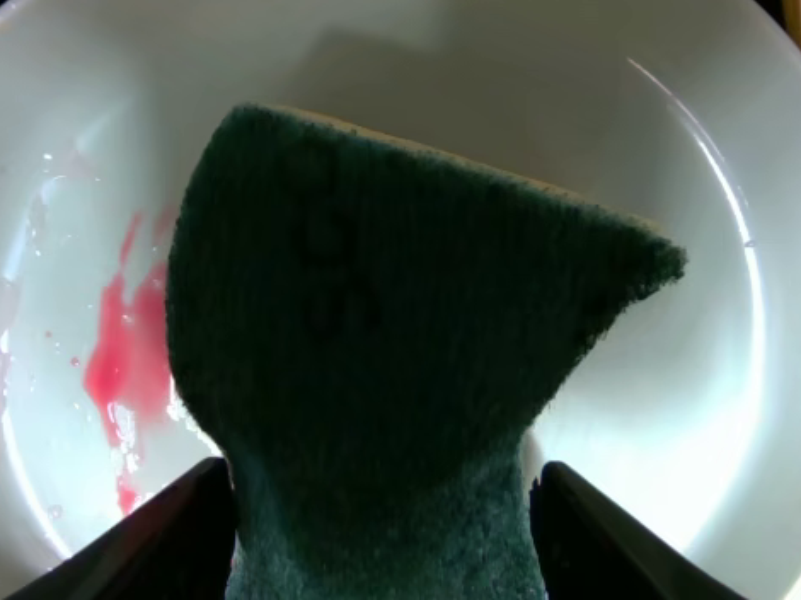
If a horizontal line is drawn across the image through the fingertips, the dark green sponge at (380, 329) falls above it.
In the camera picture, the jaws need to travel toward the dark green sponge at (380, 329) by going up.
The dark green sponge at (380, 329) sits 3.0 inches from the camera.
